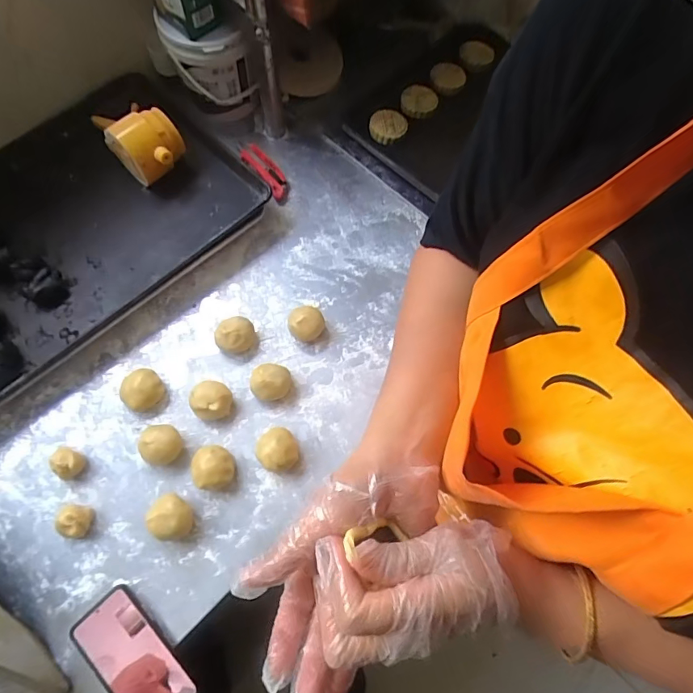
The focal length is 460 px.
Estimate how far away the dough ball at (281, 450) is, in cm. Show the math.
Edges: (279, 427), (279, 473)
Real size across the line of sight ~ 6.6 cm
Size in the image = 473 - 427 = 46 px
Distance from the camera = focal length * real size / size in the image = 460 * 6.6 / 46 = 66.0 cm
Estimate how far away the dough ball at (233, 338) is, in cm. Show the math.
Edges: (214, 336), (257, 337)
Real size across the line of sight ~ 6.7 cm
Size in the image = sqrt((257 - 214)**2 + (337 - 336)**2) = 43 px
Distance from the camera = focal length * real size / size in the image = 460 * 6.7 / 43 = 71.7 cm
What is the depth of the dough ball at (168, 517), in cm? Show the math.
Edges: (145, 518), (196, 518)
Real size across the line of sight ~ 6.7 cm
Size in the image = 196 - 145 = 51 px
Distance from the camera = focal length * real size / size in the image = 460 * 6.7 / 51 = 60.4 cm
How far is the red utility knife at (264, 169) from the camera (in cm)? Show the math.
Edges: (245, 146), (287, 196)
Real size across the line of sight ~ 11.7 cm
Size in the image = sqrt((287 - 245)**2 + (196 - 146)**2) = 65 px
Distance from the camera = focal length * real size / size in the image = 460 * 11.7 / 65 = 82.8 cm
